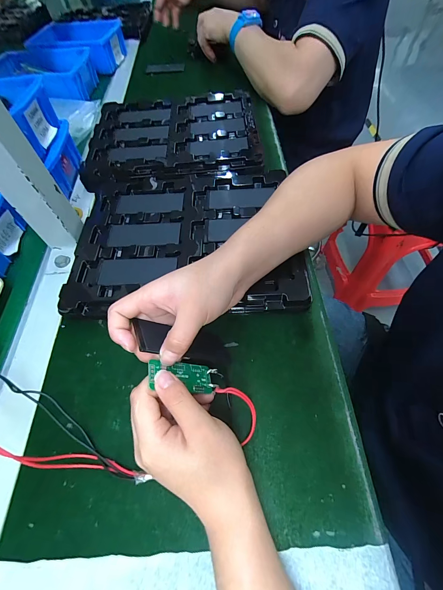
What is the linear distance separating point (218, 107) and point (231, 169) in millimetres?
169

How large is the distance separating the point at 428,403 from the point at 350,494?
104mm

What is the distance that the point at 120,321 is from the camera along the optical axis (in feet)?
0.724

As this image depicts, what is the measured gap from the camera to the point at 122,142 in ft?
1.448

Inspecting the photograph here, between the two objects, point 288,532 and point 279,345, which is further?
point 279,345

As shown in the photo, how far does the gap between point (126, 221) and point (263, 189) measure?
0.644ft

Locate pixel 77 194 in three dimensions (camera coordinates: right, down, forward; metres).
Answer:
(-0.223, -0.157, 0.422)

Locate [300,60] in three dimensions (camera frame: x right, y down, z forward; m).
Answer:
(0.134, -0.397, 0.458)

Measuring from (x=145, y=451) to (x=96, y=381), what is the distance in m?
0.129

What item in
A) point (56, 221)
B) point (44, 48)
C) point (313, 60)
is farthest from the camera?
point (44, 48)

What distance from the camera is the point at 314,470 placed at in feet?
0.737

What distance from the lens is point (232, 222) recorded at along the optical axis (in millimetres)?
353

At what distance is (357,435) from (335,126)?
0.725 metres

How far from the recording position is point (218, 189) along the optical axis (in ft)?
1.293

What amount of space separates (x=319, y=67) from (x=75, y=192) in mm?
459

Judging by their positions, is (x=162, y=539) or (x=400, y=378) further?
(x=400, y=378)

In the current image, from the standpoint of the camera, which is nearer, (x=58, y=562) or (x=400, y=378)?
(x=58, y=562)

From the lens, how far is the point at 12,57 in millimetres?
571

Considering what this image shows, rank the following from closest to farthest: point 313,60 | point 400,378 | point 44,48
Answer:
point 400,378 < point 313,60 < point 44,48

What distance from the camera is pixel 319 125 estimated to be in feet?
2.187

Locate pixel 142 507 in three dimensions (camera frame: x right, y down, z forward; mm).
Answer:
(-64, 174, 222)

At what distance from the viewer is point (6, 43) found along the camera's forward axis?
2.555 ft

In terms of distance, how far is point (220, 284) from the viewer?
21.8 centimetres
